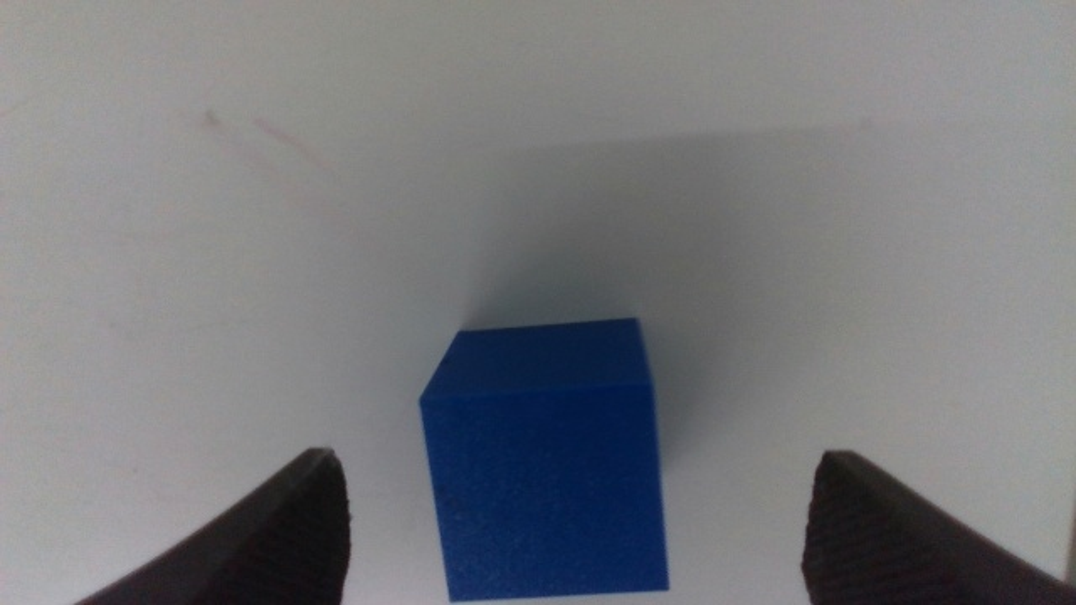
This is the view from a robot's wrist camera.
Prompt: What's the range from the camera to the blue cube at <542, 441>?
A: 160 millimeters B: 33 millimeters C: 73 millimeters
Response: A

